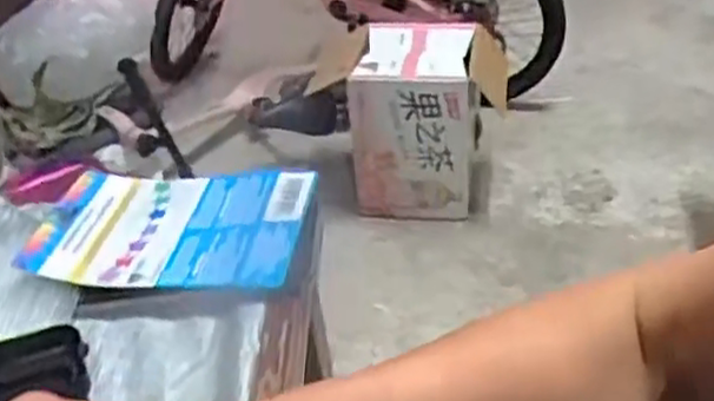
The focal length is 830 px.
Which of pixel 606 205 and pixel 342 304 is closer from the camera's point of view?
pixel 342 304

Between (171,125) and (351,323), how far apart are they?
733 mm

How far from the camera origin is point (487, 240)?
1.579m

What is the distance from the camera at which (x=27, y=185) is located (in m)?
1.685

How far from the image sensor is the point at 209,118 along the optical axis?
1.849 m

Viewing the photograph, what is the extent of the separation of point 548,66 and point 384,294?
0.761 meters

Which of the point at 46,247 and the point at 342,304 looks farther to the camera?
the point at 342,304

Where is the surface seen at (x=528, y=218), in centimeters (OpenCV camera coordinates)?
(35.7, 3.8, 172.9)

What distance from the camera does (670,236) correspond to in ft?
5.133

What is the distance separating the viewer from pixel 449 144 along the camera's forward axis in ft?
5.028

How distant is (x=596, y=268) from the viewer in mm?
1505

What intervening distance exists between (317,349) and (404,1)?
1.445m

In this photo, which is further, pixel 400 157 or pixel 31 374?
pixel 400 157

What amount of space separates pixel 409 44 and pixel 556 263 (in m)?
0.499

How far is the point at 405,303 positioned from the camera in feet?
4.734

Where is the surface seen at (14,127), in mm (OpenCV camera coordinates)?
(-747, -158, 1797)

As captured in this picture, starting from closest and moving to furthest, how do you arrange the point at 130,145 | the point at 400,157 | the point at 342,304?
the point at 342,304, the point at 400,157, the point at 130,145

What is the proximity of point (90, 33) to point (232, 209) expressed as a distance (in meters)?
1.355

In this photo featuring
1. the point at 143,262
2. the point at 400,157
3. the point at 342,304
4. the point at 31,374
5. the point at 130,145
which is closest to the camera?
the point at 31,374

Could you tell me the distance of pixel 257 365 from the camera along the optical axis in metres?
0.460

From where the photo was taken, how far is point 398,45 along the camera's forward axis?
1579 millimetres

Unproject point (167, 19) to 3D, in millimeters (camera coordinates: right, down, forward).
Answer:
(-430, -412, 1880)

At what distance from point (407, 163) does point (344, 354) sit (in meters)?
0.394
